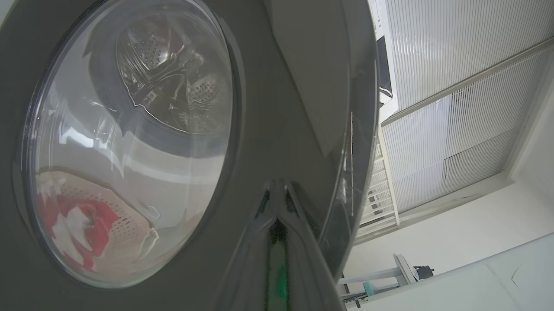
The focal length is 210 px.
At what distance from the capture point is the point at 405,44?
132.2 cm

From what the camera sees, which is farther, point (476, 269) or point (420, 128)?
point (420, 128)

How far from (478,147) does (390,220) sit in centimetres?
110.0

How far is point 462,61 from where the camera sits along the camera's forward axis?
140.0cm

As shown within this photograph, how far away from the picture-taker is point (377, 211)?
2.28 metres

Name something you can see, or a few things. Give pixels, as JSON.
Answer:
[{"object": "door glass", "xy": [130, 142]}]

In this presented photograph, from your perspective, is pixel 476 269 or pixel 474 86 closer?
pixel 476 269

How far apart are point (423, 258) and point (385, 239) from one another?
39.0cm

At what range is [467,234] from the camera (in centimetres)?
202.7

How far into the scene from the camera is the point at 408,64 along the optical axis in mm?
1404

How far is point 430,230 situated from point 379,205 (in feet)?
2.04

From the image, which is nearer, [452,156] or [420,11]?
[420,11]

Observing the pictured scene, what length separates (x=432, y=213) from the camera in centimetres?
230.3

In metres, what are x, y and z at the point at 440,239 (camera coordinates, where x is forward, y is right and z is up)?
(2.110, 1.671, -0.769)

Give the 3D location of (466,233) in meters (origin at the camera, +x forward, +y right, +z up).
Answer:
(2.039, 1.893, -0.690)

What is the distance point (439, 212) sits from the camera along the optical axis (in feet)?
7.47

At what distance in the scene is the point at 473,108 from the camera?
1.64 m

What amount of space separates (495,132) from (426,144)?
0.67m
